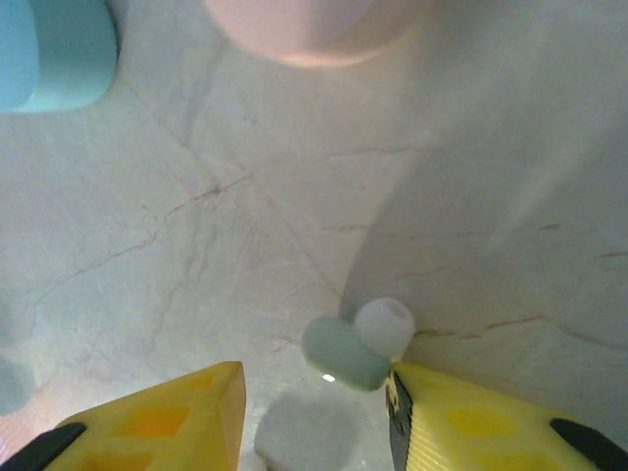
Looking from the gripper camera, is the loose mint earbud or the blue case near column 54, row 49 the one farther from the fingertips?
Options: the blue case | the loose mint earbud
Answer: the blue case
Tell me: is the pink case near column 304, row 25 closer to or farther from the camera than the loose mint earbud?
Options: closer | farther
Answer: closer
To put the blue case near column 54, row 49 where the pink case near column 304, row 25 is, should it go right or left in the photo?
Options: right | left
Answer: right
